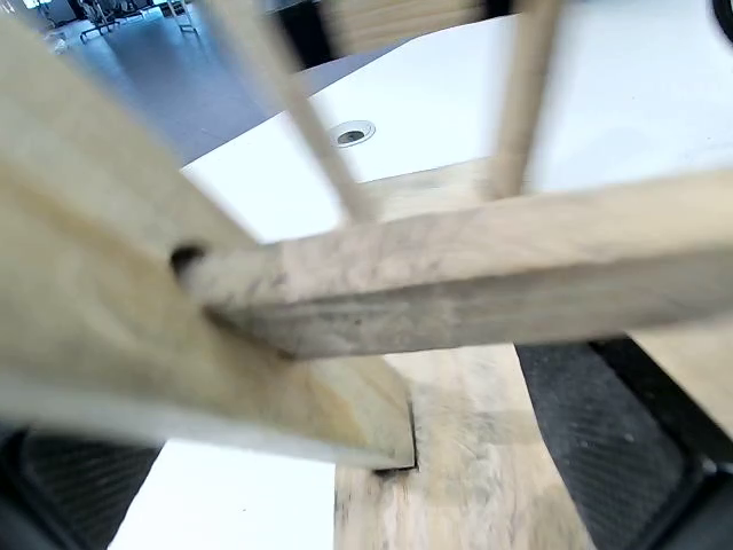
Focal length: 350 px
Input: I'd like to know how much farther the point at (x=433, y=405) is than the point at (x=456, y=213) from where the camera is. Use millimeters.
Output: about 107 millimetres
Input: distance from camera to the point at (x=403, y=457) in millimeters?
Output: about 131 millimetres
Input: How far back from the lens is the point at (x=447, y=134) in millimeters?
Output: about 349 millimetres
